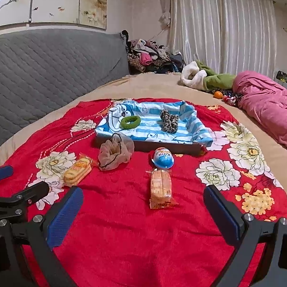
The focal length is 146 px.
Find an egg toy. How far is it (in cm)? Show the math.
Position in the image: (163, 161)
Opposite edges: (153, 155), (173, 162)
Size in the image = sqrt((173 - 153)^2 + (162 - 155)^2) = 21 px
True size: about 4.9 cm
Depth = focal length * true size / size in the image = 146 * 4.9 / 21 = 34.1 cm
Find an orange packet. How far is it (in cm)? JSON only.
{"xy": [161, 188], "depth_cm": 24.9}
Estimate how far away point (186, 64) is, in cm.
227.3
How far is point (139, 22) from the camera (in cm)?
206.5
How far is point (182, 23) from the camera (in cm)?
186.3
